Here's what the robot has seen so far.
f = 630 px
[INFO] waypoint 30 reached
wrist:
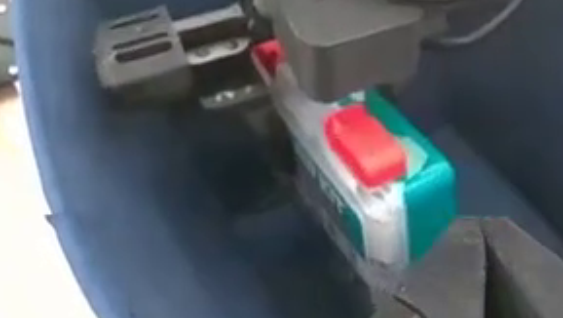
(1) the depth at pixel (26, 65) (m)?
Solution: 0.244 m
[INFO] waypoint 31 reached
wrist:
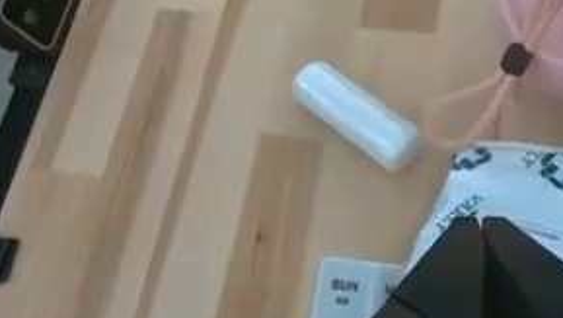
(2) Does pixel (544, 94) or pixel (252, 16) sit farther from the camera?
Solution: Pixel (252, 16)
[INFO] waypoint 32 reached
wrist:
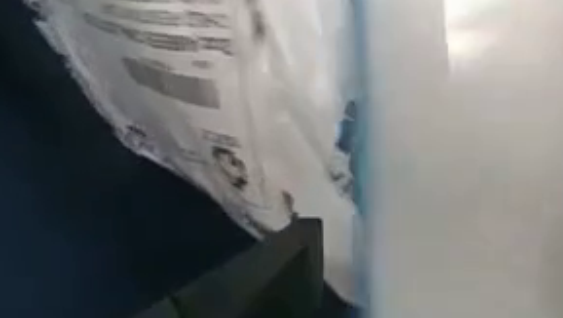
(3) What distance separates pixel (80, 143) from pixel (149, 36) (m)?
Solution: 0.099 m
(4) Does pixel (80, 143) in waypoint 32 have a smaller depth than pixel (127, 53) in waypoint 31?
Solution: Yes
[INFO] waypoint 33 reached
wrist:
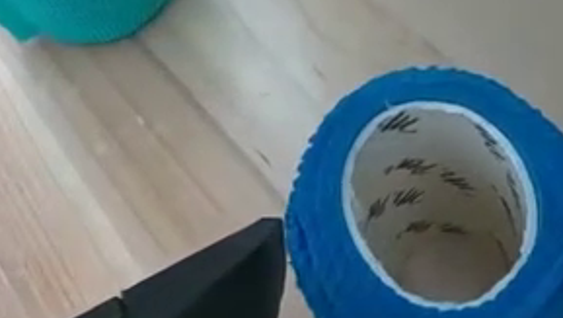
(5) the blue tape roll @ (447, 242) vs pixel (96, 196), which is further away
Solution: Pixel (96, 196)
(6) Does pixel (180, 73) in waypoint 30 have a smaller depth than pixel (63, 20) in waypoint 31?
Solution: Yes
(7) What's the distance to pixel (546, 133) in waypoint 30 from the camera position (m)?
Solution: 0.408 m
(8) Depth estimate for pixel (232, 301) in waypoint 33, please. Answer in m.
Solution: 0.088 m
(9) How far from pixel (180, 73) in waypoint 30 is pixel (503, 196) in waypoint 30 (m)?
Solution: 0.294 m
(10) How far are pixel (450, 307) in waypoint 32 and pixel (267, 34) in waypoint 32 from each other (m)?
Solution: 0.068 m
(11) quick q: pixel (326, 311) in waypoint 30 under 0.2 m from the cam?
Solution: No
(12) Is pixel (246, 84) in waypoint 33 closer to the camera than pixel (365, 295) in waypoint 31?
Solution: Yes
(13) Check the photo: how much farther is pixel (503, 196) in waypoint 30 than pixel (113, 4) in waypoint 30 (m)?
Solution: 0.117 m
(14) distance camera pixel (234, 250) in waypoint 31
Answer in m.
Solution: 0.357 m
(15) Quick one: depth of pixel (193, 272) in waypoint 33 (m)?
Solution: 0.087 m
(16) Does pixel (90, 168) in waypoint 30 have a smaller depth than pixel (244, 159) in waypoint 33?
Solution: No
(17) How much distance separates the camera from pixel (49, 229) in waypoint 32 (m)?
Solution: 0.212 m
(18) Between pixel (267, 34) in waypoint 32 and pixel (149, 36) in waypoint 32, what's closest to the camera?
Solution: Pixel (267, 34) in waypoint 32
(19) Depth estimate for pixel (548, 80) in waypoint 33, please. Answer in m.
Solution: 0.146 m
